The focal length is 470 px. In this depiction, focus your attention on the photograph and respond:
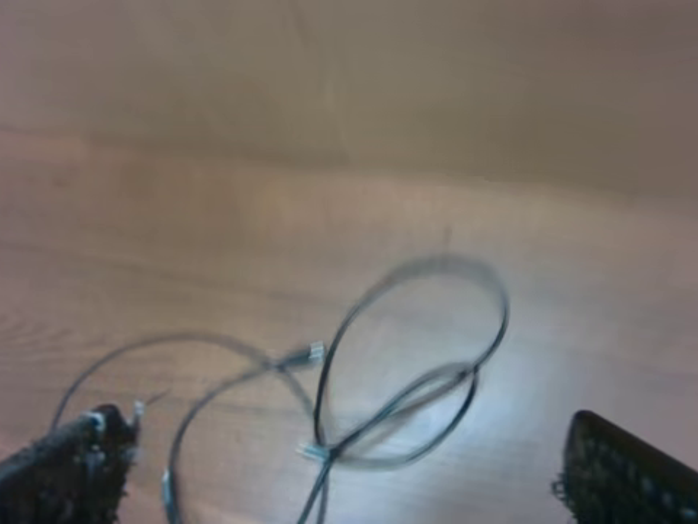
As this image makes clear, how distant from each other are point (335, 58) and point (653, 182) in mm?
315

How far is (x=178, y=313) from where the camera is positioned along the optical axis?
51.8cm

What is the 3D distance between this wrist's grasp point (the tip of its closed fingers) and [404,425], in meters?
0.351

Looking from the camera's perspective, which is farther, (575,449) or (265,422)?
(265,422)

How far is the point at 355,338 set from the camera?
0.464 metres

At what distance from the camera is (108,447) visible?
87 mm

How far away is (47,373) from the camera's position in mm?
524

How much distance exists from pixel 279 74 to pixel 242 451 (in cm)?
35.2

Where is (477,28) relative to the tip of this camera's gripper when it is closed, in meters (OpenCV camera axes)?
(0.090, -0.200, 0.236)

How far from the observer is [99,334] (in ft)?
1.734

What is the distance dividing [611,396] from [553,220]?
17.2 centimetres

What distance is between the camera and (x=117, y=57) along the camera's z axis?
0.471m

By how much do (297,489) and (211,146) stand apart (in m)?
0.402

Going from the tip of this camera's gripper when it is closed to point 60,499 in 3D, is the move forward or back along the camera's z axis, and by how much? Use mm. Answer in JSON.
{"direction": "back", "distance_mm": 21}

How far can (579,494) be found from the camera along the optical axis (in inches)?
3.46

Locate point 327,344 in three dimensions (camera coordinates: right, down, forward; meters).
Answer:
(-0.021, 0.081, 0.468)

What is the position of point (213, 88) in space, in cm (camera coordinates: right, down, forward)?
(-13.7, -17.6, 47.8)

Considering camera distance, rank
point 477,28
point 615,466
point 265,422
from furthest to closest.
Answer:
point 265,422
point 477,28
point 615,466

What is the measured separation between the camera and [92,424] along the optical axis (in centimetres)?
8.4

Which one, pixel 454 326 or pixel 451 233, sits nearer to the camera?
pixel 454 326

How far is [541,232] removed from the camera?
0.465 meters

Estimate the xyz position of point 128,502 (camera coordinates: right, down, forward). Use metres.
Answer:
(-0.210, 0.230, 0.451)

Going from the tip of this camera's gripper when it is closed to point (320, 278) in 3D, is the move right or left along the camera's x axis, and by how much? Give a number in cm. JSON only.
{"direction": "left", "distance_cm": 3.0}

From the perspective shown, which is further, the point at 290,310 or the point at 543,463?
the point at 290,310

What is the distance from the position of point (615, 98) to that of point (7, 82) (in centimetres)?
66.7

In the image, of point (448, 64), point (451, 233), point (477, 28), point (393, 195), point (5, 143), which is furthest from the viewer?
point (5, 143)

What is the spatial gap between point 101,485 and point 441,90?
0.382m
